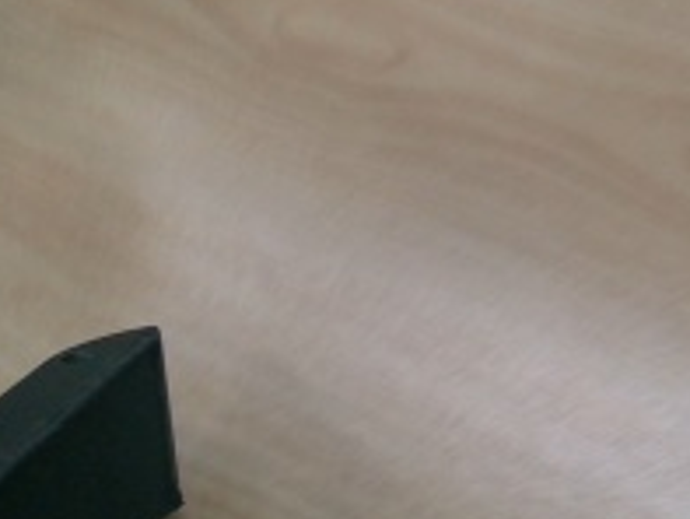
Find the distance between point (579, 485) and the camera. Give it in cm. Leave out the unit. 9.7
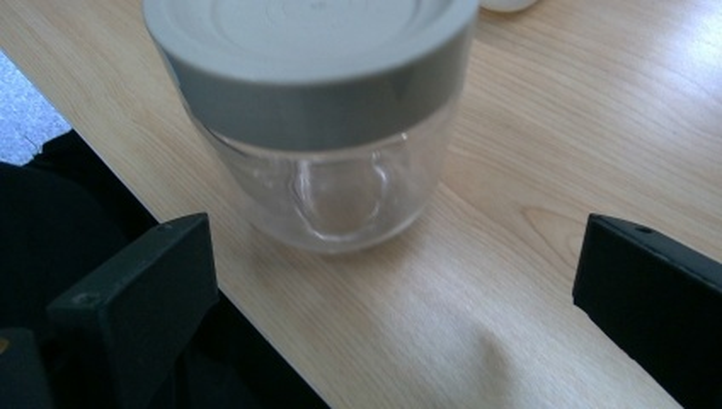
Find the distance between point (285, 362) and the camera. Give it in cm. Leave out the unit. 12.4
